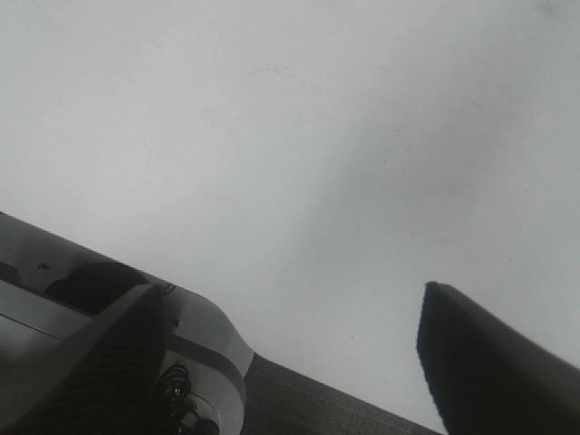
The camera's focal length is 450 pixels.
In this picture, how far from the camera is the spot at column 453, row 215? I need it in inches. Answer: Roughly 12.5 inches from the viewpoint.
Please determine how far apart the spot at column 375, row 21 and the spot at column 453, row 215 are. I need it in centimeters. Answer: approx 14.3 centimeters
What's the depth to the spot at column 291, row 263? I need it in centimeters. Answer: 32.2 centimeters.
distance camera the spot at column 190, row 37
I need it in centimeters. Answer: Around 30.2 centimeters.
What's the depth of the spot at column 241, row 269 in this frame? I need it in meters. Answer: Its depth is about 0.323 meters.
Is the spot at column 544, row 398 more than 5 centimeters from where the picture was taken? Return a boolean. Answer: true
